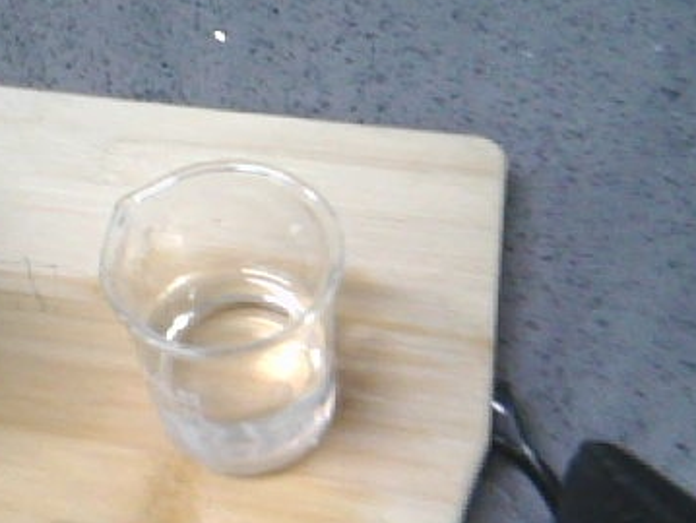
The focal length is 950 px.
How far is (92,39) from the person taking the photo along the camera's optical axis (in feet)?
1.121

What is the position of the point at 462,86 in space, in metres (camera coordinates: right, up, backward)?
(0.038, 0.060, -0.328)

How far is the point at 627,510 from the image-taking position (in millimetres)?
101

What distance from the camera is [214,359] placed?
0.188 metres

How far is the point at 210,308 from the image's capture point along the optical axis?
0.773ft

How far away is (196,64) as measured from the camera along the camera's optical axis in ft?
1.095

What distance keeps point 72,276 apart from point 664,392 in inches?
6.27

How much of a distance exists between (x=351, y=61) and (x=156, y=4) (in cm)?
8.1

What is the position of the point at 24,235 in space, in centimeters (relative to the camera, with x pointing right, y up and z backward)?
(-9.2, 0.7, -26.2)

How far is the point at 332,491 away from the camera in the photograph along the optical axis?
218 millimetres

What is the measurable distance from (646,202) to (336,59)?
0.377 feet

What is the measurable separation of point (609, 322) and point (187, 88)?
15.9 cm

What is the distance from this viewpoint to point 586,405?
253mm

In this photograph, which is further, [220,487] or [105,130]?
[105,130]

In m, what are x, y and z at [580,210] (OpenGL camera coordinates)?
(0.069, 0.015, -0.294)

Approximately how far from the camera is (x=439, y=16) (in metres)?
0.350

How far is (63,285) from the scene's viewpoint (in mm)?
252

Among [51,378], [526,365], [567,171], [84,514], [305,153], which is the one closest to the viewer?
[84,514]

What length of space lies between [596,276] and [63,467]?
0.156 m

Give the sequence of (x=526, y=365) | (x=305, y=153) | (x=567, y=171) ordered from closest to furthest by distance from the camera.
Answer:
(x=526, y=365) → (x=305, y=153) → (x=567, y=171)

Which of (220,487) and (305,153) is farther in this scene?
(305,153)

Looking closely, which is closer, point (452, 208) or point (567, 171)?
point (452, 208)
